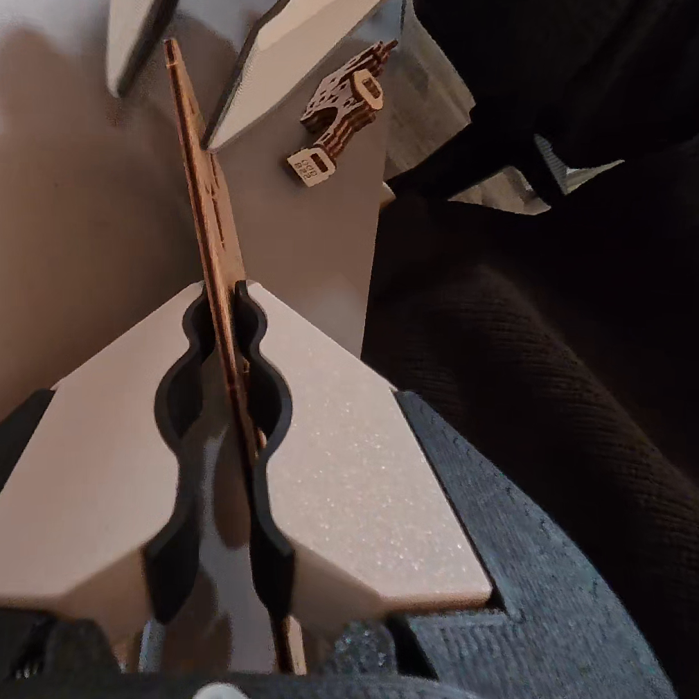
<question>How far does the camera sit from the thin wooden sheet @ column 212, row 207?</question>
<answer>approx. 0.131 m</answer>
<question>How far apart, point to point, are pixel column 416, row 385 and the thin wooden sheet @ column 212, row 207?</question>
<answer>approx. 0.209 m</answer>
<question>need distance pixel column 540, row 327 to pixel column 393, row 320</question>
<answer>approx. 0.077 m</answer>
